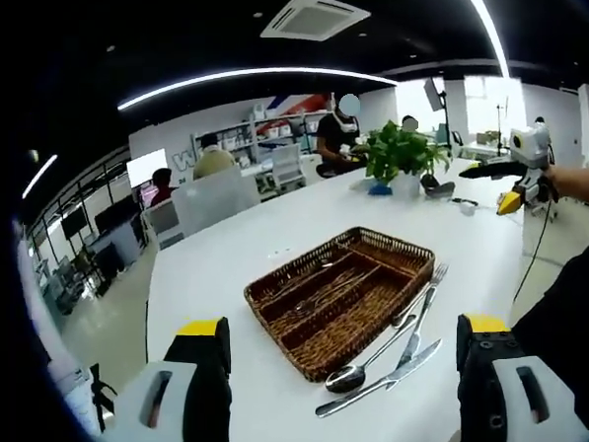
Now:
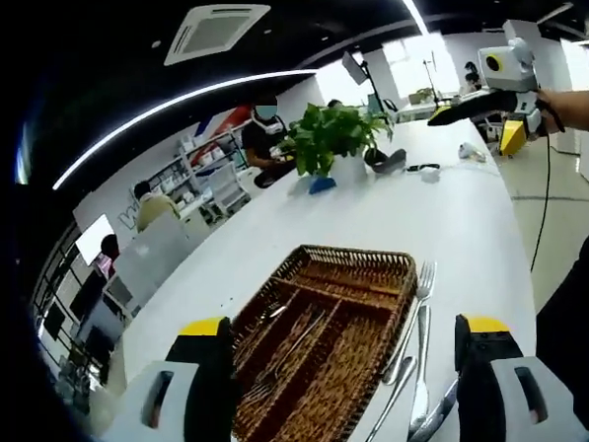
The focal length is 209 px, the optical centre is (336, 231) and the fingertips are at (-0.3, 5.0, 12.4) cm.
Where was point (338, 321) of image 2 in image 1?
[373, 280]
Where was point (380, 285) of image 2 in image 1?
[407, 268]
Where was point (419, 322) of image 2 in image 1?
[426, 296]
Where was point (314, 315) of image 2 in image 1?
[355, 273]
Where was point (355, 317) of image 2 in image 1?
[385, 281]
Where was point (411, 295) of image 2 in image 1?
[426, 279]
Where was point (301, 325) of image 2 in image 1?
[344, 277]
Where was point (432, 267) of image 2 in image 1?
[446, 268]
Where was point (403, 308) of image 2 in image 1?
[419, 281]
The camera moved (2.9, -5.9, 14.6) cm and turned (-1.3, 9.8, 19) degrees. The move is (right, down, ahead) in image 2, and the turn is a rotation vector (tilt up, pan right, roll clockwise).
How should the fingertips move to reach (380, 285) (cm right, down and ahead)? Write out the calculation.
In image 1: (407, 268)
Lens distortion: small
Without the rotation = (407, 268) rotated by (1.3, -9.8, -19) degrees = (376, 243)
Disparity in y = 243 − 285 = -42 px
Pixels from centre = 243 − 231 = 12 px
Depth = (focal length × move down − pixels from centre × move ahead) / disparity = (209 × (-5.9) − 12 × 14.6) / (-42) = (-1233.1 − 175.2) / (-42) = -1408.3 / (-42) = 33.5 cm
Right of the camera ≈ 7.3 cm
Down from the camera ≈ 9.1 cm
From the fingertips = (right, down, depth) − fingertips = (7.3, 9.1, 33.5) − (-0.3, 5.0, 12.4) = (7.6, 4.1, 21.1) cm
Between the fingers? no
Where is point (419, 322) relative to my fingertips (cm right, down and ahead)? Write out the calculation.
In image 1: (426, 296)
Lens distortion: too large to triangulate
Estimated depth ≈ 25.6 cm
Right of the camera ≈ 11.6 cm
Down from the camera ≈ 12.7 cm
From the fingertips = (right, down, depth) − fingertips = (11.6, 12.7, 25.6) − (-0.3, 5.0, 12.4) = (11.9, 7.7, 13.2) cm
Between the fingers? no
